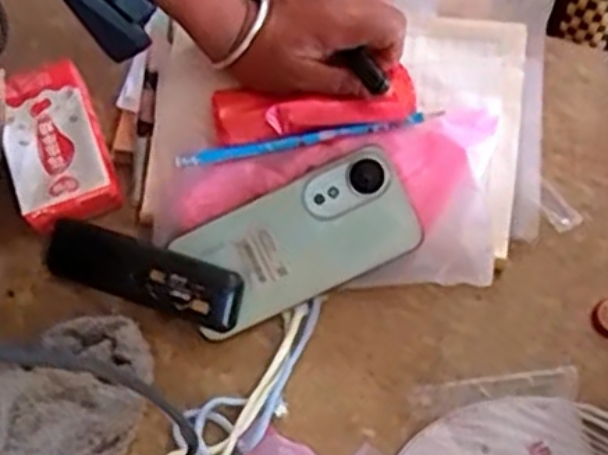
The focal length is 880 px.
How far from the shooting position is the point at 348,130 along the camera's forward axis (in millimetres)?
590

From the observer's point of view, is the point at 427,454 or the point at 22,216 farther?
the point at 22,216

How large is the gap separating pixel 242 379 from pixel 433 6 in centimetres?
30.7

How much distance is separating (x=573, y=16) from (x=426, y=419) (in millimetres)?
463

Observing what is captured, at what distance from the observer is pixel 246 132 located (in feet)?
1.936

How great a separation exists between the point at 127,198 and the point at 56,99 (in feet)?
0.278

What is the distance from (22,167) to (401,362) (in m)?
0.291

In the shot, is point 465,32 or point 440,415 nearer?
point 440,415

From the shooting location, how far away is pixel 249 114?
1.930 feet

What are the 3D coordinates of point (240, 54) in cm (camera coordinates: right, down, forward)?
(-4.5, -12.1, 61.6)

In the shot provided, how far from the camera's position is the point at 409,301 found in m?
0.604

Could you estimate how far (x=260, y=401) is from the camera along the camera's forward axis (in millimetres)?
578

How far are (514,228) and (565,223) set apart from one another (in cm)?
3.9

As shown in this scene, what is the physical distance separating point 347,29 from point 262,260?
0.542 ft

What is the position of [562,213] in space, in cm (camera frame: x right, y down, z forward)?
(18.4, -1.0, 62.4)

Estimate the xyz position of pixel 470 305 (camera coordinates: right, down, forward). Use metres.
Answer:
(0.115, 0.054, 0.604)

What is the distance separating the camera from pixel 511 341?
1.951ft

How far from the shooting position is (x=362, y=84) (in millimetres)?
591

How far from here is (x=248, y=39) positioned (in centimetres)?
61.1

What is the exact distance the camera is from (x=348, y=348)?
1.952 ft
